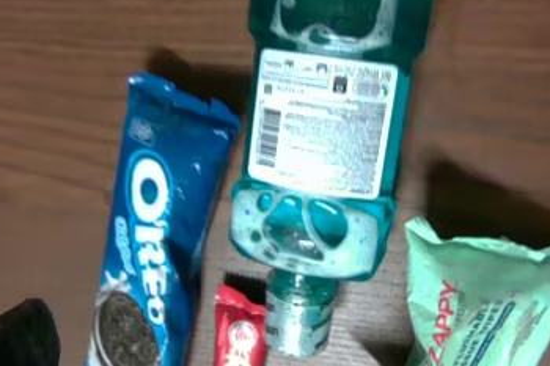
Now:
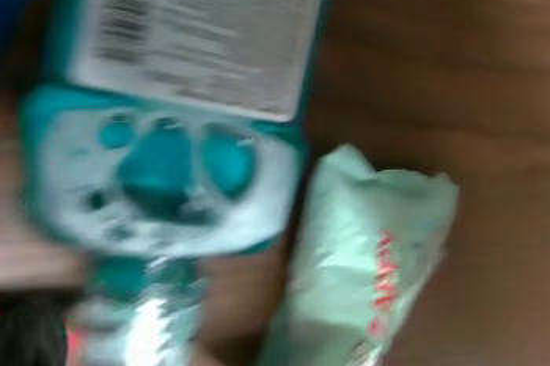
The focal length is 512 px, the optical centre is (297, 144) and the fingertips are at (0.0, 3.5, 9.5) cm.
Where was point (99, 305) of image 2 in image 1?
[270, 292]
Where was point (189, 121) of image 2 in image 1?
[302, 198]
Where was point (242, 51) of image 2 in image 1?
[332, 157]
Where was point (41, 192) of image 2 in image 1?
[233, 229]
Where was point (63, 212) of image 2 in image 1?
[243, 240]
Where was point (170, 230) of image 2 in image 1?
[294, 258]
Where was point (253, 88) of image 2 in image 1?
[342, 179]
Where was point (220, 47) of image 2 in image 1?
[318, 156]
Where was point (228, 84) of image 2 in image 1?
[324, 177]
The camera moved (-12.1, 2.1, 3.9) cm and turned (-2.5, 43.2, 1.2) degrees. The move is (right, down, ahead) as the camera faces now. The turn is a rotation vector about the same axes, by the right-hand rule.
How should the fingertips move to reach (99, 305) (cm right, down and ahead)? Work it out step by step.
Same point in image 1: (270, 292)
Lens distortion: small
With the camera's turn undone = (270, 292) rotated by (2.5, -43.2, -1.2) degrees = (-227, 332)
Disparity in x = -227 - 99 = -326 px
Pixels from centre = -227 - 297 = -524 px
Depth = (focal length * move right - pixels from centre * move ahead) / disparity = (512 * (-12.1) - (-524) * 3.9) / (-326) = (-6195.2 - (-2043.6)) / (-326) = -4151.6 / (-326) = 12.7 cm
Right of the camera = (x - centre x) * depth / focal length = (99 - 297) * 12.7 / 512 = -4.9 cm
Down from the camera = (y - centre y) * depth / focal length = (305 - 144) * 12.7 / 512 = 4.0 cm
Offset = (right, down, depth) - fingertips = (-4.9, 4.0, 12.7) - (0.0, 3.5, 9.5) = (-4.9, 0.5, 3.2) cm
Is that point where the fingertips would close? no
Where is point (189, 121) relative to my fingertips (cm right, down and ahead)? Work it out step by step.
Same point in image 1: (302, 198)
Lens distortion: small
With the camera's turn undone = (302, 198) rotated by (2.5, -43.2, -1.2) degrees = (-172, 194)
Disparity in x = -172 - 189 = -361 px
Pixels from centre = -172 - 297 = -469 px
Depth = (focal length * move right - pixels from centre * move ahead) / disparity = (512 * (-12.1) - (-469) * 3.9) / (-361) = (-6195.2 - (-1829.1)) / (-361) = -4366.1 / (-361) = 12.1 cm
Right of the camera = (x - centre x) * depth / focal length = (189 - 297) * 12.1 / 512 = -2.6 cm
Down from the camera = (y - centre y) * depth / focal length = (121 - 144) * 12.1 / 512 = -0.5 cm
Offset = (right, down, depth) - fingertips = (-2.6, -0.5, 12.1) - (0.0, 3.5, 9.5) = (-2.6, -4.0, 2.6) cm
Is that point where the fingertips would close? no
